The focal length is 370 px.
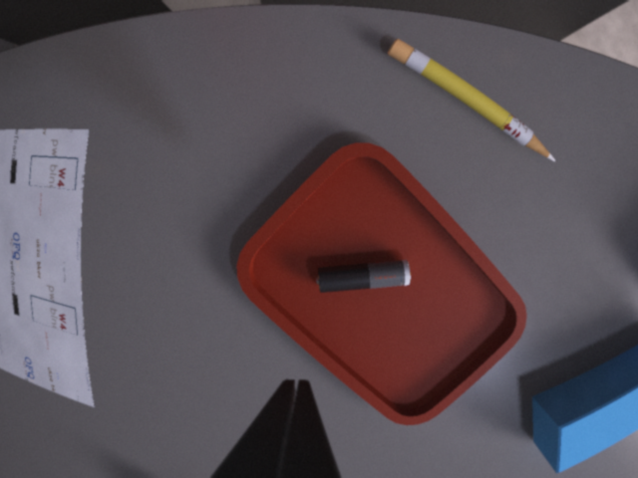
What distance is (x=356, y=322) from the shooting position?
21.8cm

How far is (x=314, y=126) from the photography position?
0.676ft

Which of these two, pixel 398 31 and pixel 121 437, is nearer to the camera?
pixel 398 31

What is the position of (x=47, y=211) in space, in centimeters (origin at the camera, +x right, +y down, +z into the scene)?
(-19.5, -2.0, 22.0)

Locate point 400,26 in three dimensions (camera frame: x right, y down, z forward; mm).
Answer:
(47, -127, 195)

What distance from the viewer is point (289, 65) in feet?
0.661

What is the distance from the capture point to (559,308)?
21.5 cm

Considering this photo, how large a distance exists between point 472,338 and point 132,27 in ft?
0.987

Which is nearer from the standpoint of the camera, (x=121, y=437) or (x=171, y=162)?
(x=171, y=162)

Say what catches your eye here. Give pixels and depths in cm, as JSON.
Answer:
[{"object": "battery", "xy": [363, 276], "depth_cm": 20.0}, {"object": "tray", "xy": [384, 328], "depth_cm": 21.8}, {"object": "marker", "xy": [467, 95], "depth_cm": 18.9}, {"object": "block", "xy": [610, 400], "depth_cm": 17.9}]

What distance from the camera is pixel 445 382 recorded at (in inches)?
8.74

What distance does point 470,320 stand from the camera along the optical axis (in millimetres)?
215

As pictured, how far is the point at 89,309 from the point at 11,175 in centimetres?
12.3

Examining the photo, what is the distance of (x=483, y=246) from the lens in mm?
211

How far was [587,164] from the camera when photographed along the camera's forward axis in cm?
20.1

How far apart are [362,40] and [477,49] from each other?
7.1cm

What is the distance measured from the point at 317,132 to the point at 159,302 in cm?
14.4
